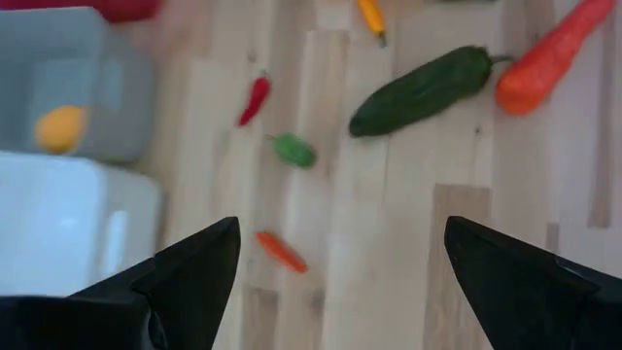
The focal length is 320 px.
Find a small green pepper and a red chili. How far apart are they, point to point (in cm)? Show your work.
Small green pepper: pixel (294, 151), depth: about 28.8 cm
Red chili: pixel (259, 90), depth: about 31.4 cm
Offset across the image: about 7.2 cm
Depth offset = 31.4 - 28.8 = 2.6 cm
Distance = sqrt(offset across the image^2 + depth offset^2) = sqrt(7.2^2 + 2.6^2) = 7.7 cm
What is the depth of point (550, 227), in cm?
25.4
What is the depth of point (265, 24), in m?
0.329
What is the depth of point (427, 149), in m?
0.281
